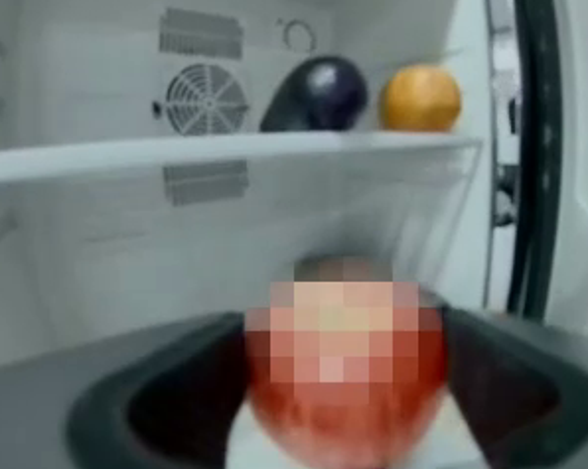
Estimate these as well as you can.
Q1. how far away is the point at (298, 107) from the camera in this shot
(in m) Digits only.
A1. 0.126

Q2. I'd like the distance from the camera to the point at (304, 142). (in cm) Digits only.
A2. 11.3

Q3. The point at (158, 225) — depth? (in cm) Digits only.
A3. 28.2

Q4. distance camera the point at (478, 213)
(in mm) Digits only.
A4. 247

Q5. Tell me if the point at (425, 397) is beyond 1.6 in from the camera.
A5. yes

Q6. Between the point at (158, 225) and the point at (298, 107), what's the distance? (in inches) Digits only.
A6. 8.3

